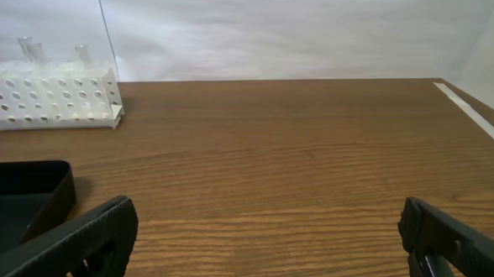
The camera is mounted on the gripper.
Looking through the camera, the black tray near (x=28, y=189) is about 12.3 inches away.
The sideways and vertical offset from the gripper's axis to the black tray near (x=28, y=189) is 10.9 inches left and 5.3 inches down.
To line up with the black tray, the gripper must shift left.
